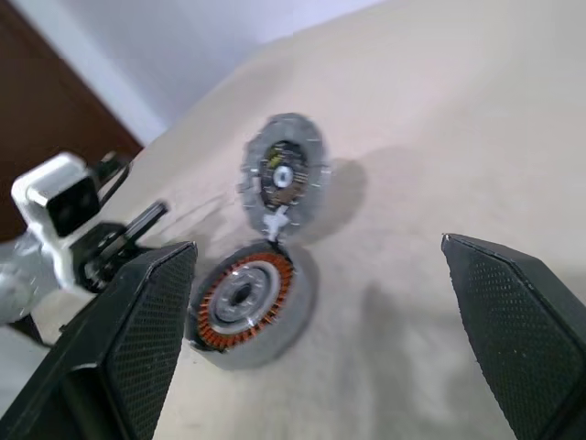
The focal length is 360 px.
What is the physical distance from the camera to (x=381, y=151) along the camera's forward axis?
12.69 inches

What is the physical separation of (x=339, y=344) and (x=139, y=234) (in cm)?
17.8

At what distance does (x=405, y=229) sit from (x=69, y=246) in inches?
9.53

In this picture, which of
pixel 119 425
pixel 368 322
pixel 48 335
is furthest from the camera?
pixel 48 335

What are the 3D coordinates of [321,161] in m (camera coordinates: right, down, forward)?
(0.022, -0.039, 0.239)

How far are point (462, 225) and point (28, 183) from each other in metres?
0.280

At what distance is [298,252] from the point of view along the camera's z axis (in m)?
0.288

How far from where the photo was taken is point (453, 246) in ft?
0.321

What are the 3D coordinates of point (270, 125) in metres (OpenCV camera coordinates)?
(-0.013, -0.073, 0.279)

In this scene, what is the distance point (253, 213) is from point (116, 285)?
21.6 cm

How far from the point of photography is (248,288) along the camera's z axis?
0.253 meters

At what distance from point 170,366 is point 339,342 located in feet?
0.484

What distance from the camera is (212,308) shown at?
257 mm

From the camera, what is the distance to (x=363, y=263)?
24.5 centimetres

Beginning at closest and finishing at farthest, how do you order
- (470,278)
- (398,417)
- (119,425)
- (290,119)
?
(119,425), (470,278), (398,417), (290,119)

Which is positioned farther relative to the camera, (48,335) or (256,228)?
(48,335)

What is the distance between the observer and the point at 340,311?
0.228 meters

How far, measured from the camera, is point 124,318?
0.064 m

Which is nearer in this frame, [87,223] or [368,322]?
[368,322]

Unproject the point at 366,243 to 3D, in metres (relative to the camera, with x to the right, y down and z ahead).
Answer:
(0.055, 0.016, 0.256)

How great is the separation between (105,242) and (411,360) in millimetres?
225

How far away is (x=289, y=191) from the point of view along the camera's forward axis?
0.867 ft

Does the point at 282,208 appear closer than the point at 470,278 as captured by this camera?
No
